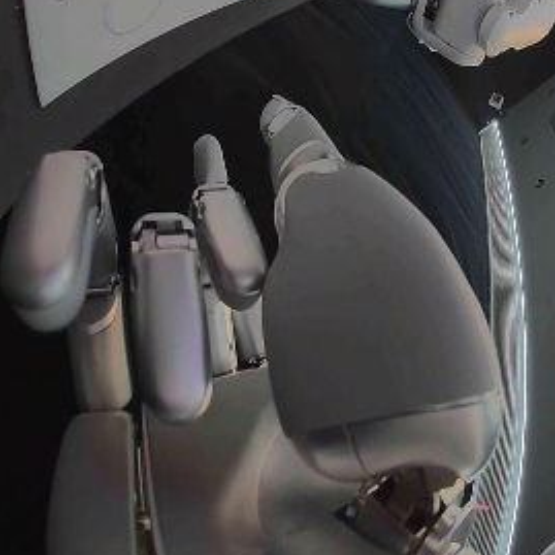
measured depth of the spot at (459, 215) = 1561 millimeters
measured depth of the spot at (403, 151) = 1340 millimeters
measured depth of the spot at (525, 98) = 1845 millimeters
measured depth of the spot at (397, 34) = 1740 millimeters
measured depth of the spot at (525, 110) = 1814 millimeters
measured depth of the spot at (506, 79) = 1832 millimeters
